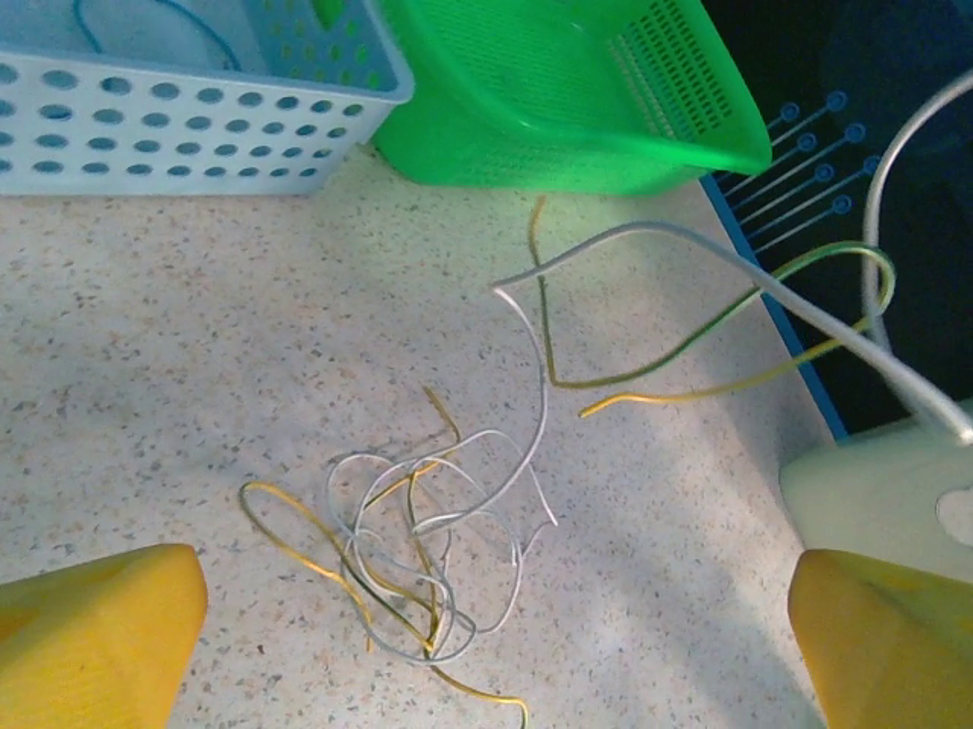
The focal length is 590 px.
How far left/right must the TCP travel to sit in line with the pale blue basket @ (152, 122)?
Just about 12.2 cm left.
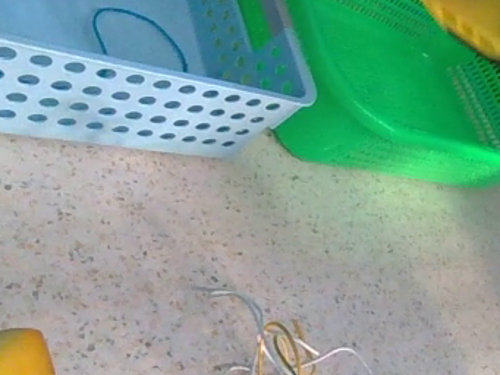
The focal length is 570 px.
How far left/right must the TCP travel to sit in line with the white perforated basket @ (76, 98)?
Just about 12.6 cm left.
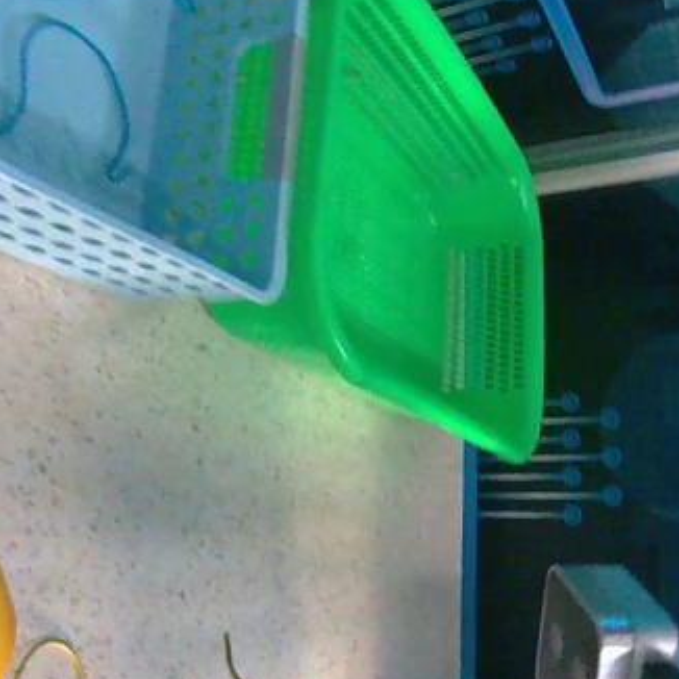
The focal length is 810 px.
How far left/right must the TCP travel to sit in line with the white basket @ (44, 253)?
Just about 14.7 cm left.
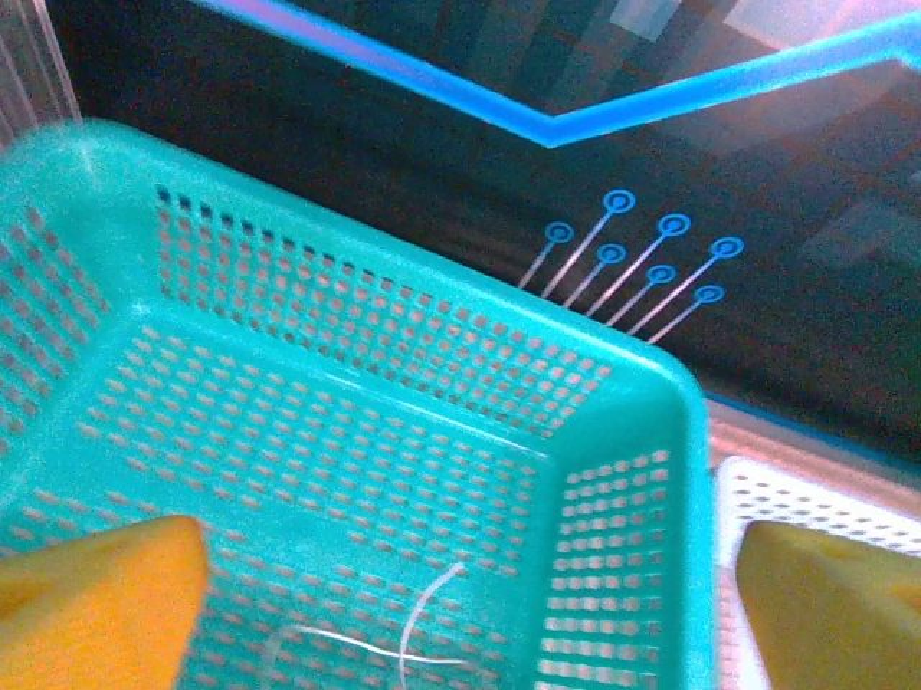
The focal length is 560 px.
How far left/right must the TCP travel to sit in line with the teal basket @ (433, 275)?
Just about 1.8 cm left.
